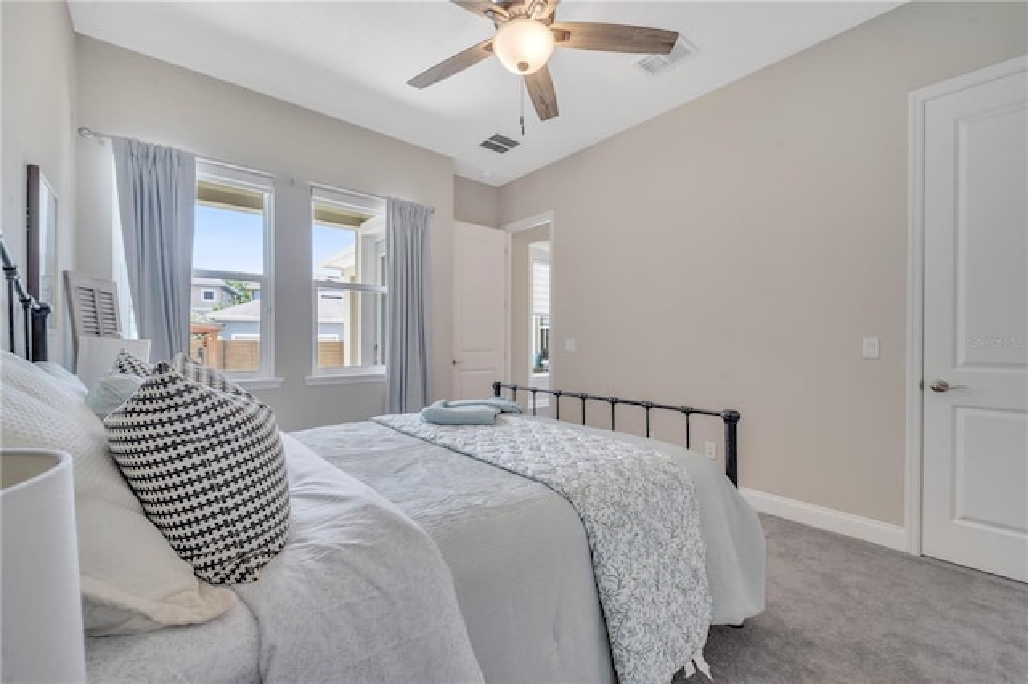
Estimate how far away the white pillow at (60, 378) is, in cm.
137.0
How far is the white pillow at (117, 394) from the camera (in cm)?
106.2
